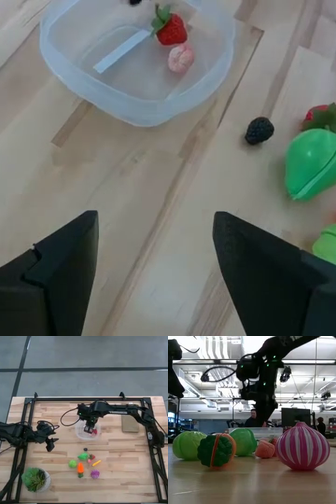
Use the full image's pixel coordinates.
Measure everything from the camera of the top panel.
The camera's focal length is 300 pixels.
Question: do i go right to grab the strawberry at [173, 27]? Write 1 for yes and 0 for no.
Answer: 1

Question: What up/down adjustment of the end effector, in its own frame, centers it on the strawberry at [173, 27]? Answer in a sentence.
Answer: Offset is 8.9cm up.

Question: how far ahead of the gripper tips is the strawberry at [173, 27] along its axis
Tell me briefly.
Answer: Approx. 24.9cm.

